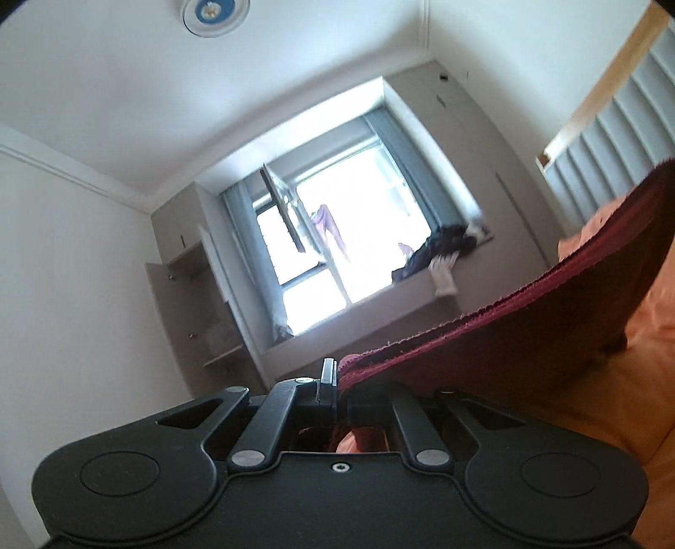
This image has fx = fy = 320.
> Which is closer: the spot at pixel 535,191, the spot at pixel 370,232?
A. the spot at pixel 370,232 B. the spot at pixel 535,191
B. the spot at pixel 535,191
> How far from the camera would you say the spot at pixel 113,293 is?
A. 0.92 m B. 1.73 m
B. 1.73 m
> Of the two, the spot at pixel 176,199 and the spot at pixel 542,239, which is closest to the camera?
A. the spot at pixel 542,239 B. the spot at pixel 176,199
A. the spot at pixel 542,239
